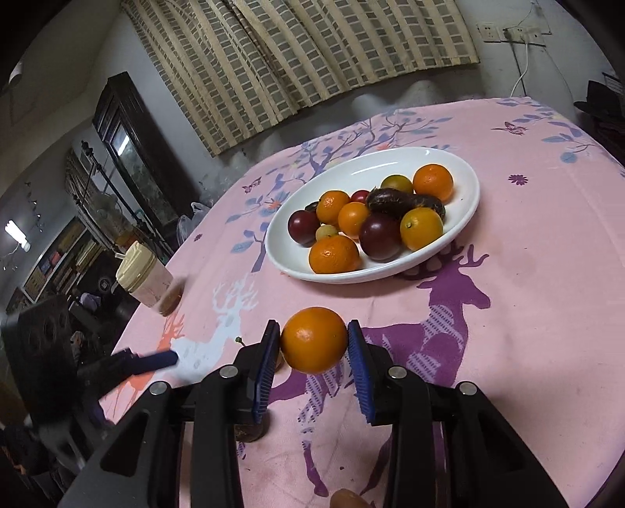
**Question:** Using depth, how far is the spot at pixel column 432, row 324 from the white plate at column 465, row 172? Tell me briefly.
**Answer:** roughly 0.174 metres

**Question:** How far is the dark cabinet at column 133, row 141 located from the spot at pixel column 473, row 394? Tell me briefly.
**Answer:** About 1.828 metres, straight-line.

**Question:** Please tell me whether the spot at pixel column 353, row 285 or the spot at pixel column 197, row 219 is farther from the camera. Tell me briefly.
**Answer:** The spot at pixel column 197, row 219 is more distant.

